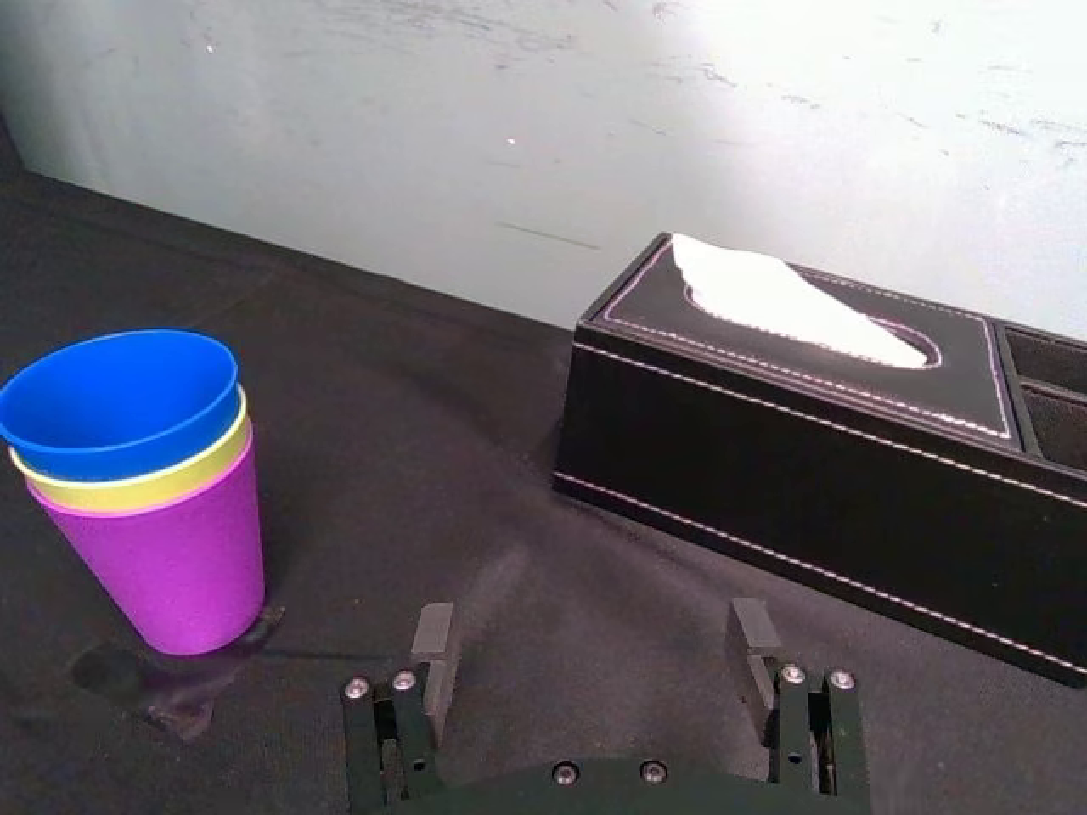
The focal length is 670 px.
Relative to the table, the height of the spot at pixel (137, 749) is 0.0 centimeters.
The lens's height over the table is 22.7 centimeters.
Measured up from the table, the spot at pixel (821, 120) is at 11.6 centimeters.
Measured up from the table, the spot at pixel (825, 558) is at 2.0 centimeters.
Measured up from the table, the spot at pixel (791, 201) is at 4.6 centimeters.
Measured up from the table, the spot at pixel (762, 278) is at 10.8 centimeters.
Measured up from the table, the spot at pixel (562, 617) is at 0.0 centimeters.
